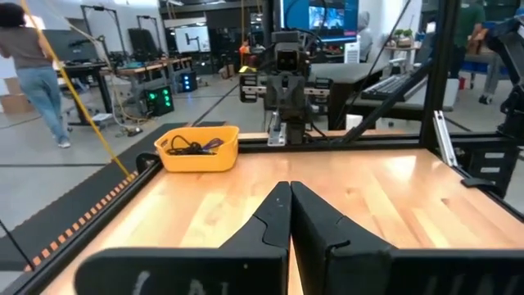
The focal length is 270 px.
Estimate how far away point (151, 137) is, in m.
3.62
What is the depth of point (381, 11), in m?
4.38
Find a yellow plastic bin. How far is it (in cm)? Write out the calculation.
Position in the image: (219, 162)
Edge pixels: (157, 149), (237, 149)
Span in pixels = 237 - 157 = 80 px
Physical span ≈ 19.8 cm
Depth = focal length * physical span / span in pixels = 270 * 19.8 / 80 = 66.8 cm
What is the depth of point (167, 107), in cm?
491.9
